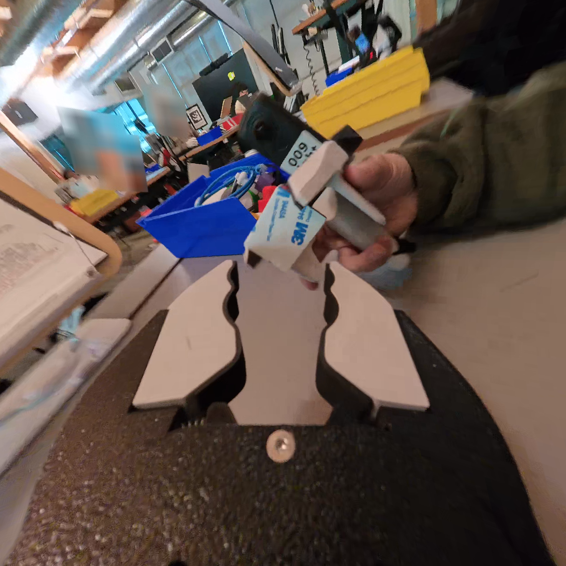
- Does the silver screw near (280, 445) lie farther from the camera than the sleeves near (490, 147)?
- No
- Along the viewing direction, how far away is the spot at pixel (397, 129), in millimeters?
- About 522 millimeters from the camera.
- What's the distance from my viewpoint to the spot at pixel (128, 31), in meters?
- The spot at pixel (128, 31) sits about 4.470 meters away.
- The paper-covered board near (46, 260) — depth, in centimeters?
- I'd say 29.6 centimeters.
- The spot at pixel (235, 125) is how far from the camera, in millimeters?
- Roughly 3317 millimeters.
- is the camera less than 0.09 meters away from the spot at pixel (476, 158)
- No
